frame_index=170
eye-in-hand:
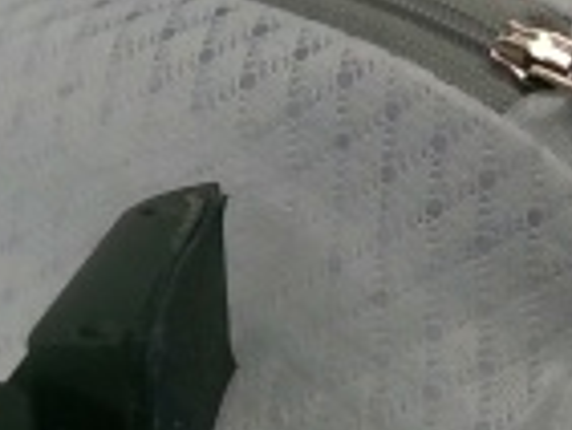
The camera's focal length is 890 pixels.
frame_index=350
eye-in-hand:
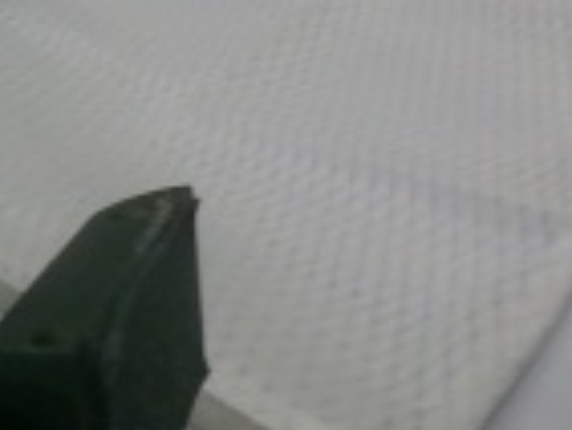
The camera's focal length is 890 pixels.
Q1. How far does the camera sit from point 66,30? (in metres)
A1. 0.368 metres

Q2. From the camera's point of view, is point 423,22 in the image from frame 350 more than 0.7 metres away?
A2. No

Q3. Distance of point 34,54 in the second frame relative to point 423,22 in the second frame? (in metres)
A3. 0.148 metres

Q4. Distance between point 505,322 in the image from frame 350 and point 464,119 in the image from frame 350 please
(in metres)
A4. 0.088 metres

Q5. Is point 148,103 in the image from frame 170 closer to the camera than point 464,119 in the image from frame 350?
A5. Yes

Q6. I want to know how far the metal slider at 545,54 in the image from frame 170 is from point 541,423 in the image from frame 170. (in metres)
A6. 0.039 metres

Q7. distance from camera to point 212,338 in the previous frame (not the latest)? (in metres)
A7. 0.089 metres

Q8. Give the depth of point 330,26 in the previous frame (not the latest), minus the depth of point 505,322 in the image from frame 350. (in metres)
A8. -0.101 metres

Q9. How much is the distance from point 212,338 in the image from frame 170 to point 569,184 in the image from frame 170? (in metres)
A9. 0.039 metres

